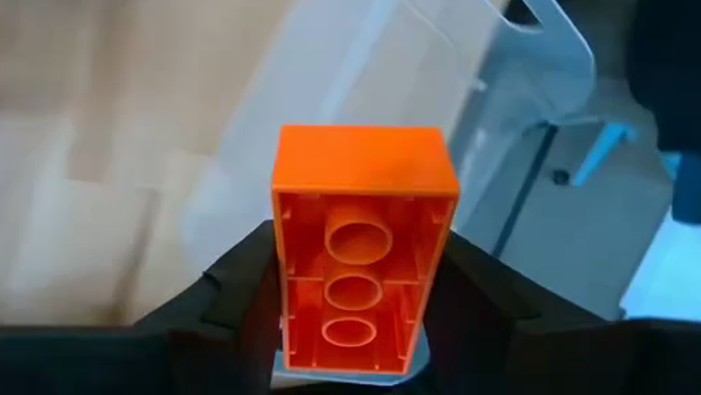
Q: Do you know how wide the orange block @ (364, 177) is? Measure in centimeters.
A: 3.0
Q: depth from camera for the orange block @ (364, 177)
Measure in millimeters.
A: 77
